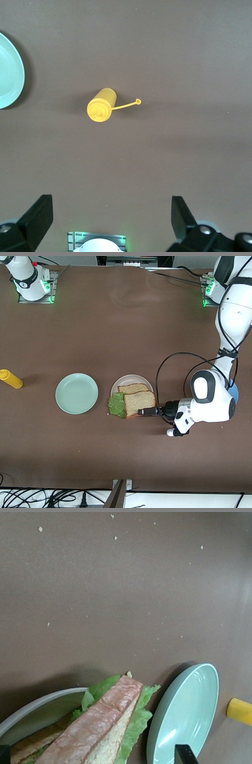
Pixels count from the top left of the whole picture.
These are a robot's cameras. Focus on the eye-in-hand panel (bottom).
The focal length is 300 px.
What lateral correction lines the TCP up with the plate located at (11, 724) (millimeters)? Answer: Left 64 mm.
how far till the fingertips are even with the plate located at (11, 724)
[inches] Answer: 2.0 in.
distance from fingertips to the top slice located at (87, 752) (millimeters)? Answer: 4 mm.
